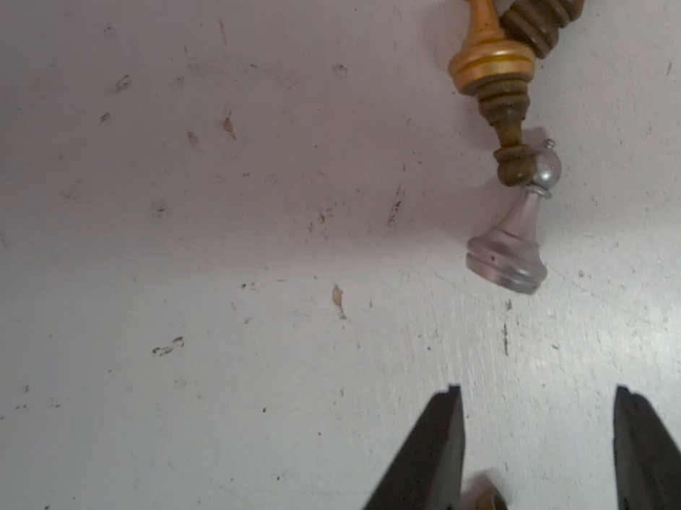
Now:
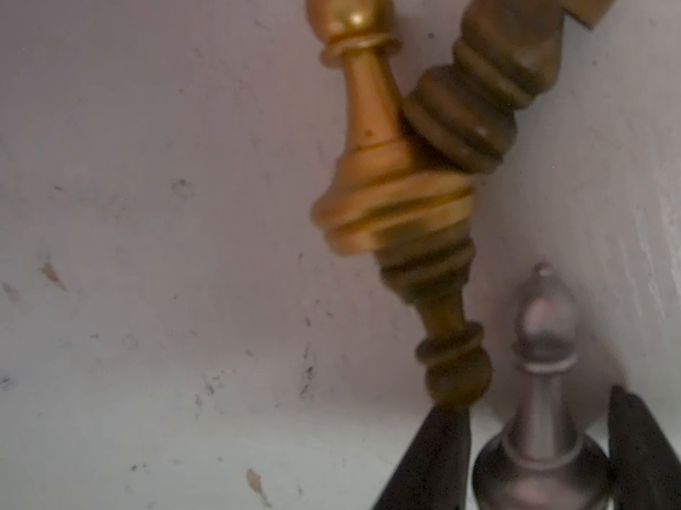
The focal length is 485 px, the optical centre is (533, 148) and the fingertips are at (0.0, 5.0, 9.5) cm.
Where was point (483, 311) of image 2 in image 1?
[528, 142]
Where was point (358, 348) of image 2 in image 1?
[435, 188]
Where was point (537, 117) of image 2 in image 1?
[567, 37]
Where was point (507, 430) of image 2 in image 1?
[501, 217]
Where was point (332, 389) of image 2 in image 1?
[411, 219]
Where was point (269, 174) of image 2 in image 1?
[400, 66]
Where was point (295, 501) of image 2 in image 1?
[365, 313]
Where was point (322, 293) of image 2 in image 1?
[418, 147]
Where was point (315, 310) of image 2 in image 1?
[410, 159]
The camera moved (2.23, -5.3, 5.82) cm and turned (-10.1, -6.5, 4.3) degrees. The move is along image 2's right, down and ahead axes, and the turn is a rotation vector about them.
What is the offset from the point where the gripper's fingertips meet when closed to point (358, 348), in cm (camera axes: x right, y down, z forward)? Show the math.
Same point in image 1: (435, 188)
Lens distortion: small
Without the rotation = (435, 188) rotated by (10.1, 6.5, -4.3) degrees = (491, 107)
Disparity in y = 107 - 348 = -241 px
Pixels from centre = 107 - 148 = -41 px
Depth = (focal length * move down - pixels from centre * move ahead) / disparity = (485 * (-5.3) - (-41) * 5.82) / (-241) = (-2570.5 - (-238.62)) / (-241) = -2331.88 / (-241) = 9.7 cm
Right of the camera ~ -3.5 cm
Down from the camera ~ 3.8 cm
From the fingertips = (right, down, depth) - fingertips = (-3.5, 3.8, 9.7) - (0.0, 5.0, 9.5) = (-3.5, -1.2, 0.2) cm
Between the fingers? maybe
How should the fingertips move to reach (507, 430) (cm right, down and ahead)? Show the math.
Same point in image 1: (501, 217)
Lens distortion: small
Without the rotation = (501, 217) rotated by (10.1, 6.5, -4.3) degrees = (558, 131)
Disparity in y = 131 - 430 = -299 px
Pixels from centre = 131 - 148 = -17 px
Depth = (focal length * move down - pixels from centre * move ahead) / disparity = (485 * (-5.3) - (-17) * 5.82) / (-299) = (-2570.5 - (-98.94)) / (-299) = -2471.56 / (-299) = 8.3 cm
Right of the camera ~ -0.4 cm
Down from the camera ~ 4.5 cm
From the fingertips = (right, down, depth) - fingertips = (-0.4, 4.5, 8.3) - (0.0, 5.0, 9.5) = (-0.4, -0.5, -1.2) cm
Between the fingers? maybe
